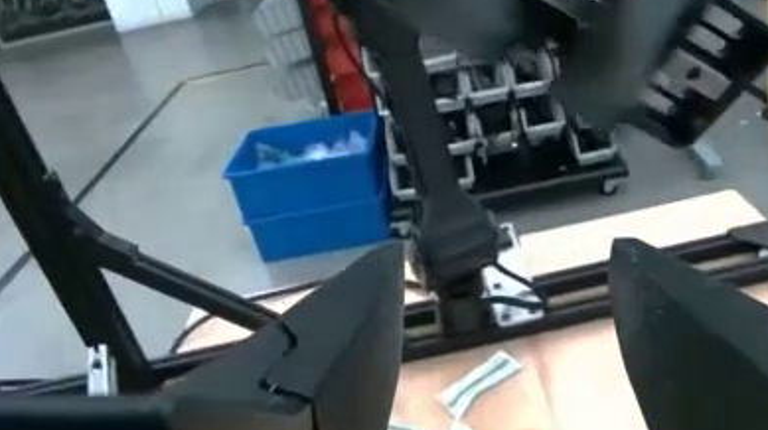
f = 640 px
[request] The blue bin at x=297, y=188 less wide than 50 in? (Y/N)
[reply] Y
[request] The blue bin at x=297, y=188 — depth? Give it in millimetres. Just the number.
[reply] 2372
